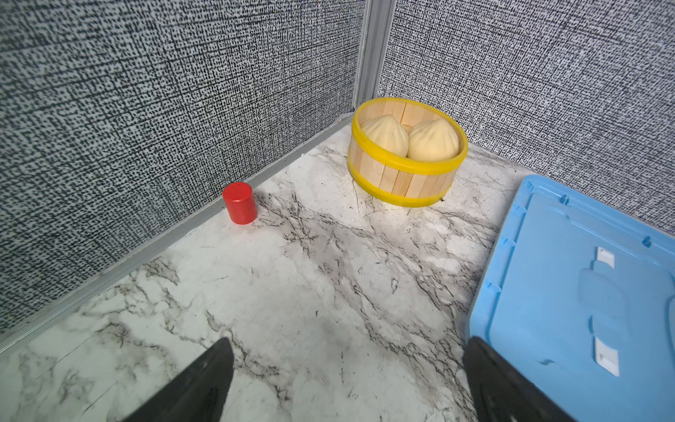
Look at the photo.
<question>Which direction, right or left from the camera's perspective, does the blue lid travel if someone pushes it directly toward the red cup?</question>
<answer>left</answer>
<question>In a right-to-left scan of the image, is the blue lid met before or after the midpoint?</question>
<answer>before</answer>
<question>Which one would be too big for the other's tight-fitting case, the red cup or the yellow steamer basket at x=404, y=182?</question>
<answer>the yellow steamer basket</answer>
<question>When carrying the red cup past obstacles, does the arm need less clearance than with the yellow steamer basket at x=404, y=182?</question>
<answer>yes</answer>
